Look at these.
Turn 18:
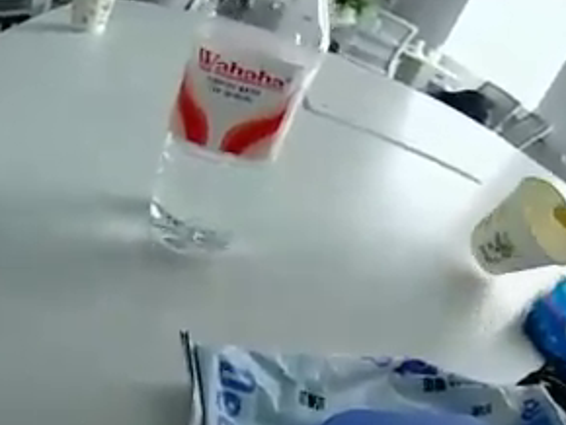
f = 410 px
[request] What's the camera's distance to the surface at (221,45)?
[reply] Roughly 0.154 m from the viewpoint.
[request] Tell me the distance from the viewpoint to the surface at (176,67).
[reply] Roughly 0.485 m from the viewpoint.
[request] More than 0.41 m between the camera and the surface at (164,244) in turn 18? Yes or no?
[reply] no
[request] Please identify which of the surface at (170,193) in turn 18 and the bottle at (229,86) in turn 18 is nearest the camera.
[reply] That would be the bottle at (229,86) in turn 18.
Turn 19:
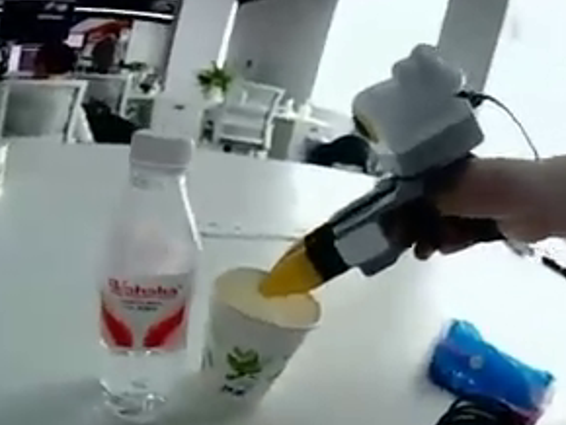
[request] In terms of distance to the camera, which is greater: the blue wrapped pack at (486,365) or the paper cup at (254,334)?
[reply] The blue wrapped pack sits farther back.
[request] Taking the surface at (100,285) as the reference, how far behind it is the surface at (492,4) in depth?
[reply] Estimated 2.434 m.
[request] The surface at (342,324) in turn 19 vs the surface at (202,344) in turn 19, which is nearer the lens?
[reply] The nearer one is the surface at (202,344) in turn 19.
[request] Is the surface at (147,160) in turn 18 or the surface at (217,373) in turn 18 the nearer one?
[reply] Pretty sure it's the surface at (217,373) in turn 18.
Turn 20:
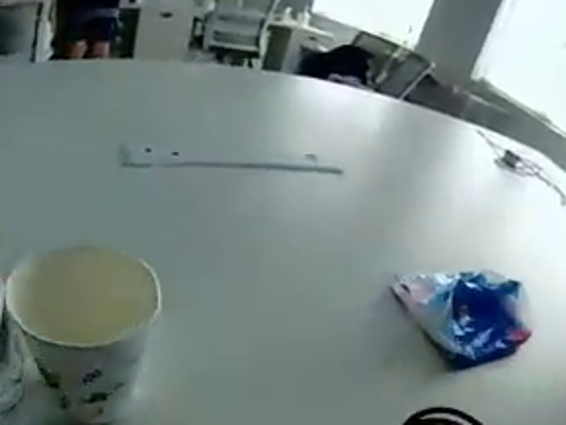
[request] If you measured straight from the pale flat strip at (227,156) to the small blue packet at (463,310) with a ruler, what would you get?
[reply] I get 0.331 m.
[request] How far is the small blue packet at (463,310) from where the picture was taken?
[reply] About 0.344 m from the camera.
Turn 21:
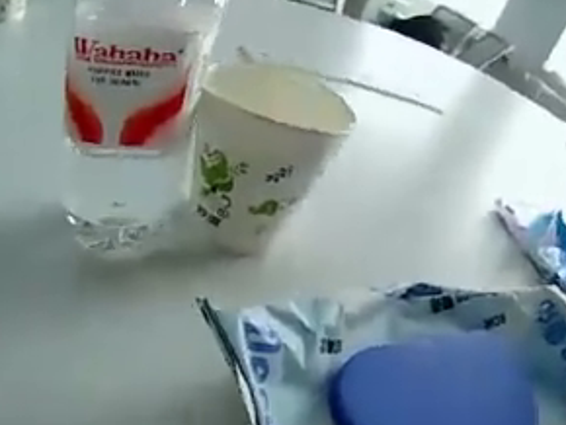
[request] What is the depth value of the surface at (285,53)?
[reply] About 0.529 m.
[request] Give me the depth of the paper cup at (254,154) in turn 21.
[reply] 0.173 m.
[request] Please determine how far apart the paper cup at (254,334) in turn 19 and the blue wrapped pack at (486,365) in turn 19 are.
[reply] 0.264 m
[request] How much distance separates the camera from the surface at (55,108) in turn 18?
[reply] It's about 0.307 m away.
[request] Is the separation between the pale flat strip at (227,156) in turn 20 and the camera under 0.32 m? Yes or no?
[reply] no
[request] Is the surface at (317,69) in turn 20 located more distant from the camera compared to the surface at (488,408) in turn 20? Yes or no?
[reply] yes
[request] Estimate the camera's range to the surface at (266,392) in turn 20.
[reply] The surface at (266,392) in turn 20 sits about 0.239 m away.
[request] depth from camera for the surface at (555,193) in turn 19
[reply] 0.215 m from the camera.
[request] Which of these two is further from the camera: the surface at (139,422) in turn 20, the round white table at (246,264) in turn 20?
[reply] I'd go with the round white table at (246,264) in turn 20.
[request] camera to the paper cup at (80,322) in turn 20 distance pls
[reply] Approximately 0.184 m.
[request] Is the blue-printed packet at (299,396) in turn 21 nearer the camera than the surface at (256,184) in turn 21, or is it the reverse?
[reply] The nearer one is the blue-printed packet at (299,396) in turn 21.
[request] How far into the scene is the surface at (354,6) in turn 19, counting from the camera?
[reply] I'd say 3.998 m.
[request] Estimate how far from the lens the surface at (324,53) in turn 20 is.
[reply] Close to 2.613 m.
